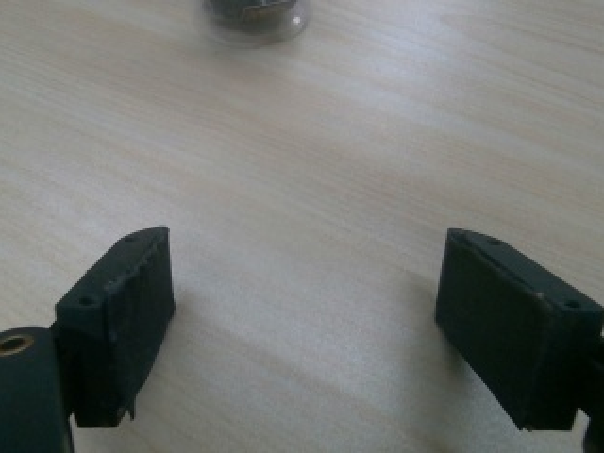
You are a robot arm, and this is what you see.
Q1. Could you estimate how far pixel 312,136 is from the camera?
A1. roughly 137 millimetres

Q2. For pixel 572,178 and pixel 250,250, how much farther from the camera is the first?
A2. roughly 21 millimetres

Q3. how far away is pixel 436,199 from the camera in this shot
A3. roughly 129 millimetres

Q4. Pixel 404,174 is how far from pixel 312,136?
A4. roughly 32 millimetres

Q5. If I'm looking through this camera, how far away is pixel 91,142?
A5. roughly 129 millimetres

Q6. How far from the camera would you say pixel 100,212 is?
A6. roughly 117 millimetres

